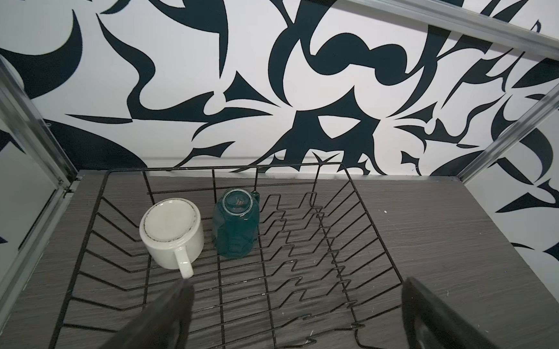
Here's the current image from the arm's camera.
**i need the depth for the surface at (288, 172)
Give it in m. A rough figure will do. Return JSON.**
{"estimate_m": 0.62}

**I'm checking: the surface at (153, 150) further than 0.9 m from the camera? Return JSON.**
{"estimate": false}

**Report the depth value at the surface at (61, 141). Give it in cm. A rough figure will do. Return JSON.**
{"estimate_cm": 46}

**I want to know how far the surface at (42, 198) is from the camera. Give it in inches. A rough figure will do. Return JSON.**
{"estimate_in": 18}

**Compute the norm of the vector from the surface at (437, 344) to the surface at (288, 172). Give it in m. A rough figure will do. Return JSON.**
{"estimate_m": 0.55}

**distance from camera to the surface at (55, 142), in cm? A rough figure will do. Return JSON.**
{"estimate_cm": 45}

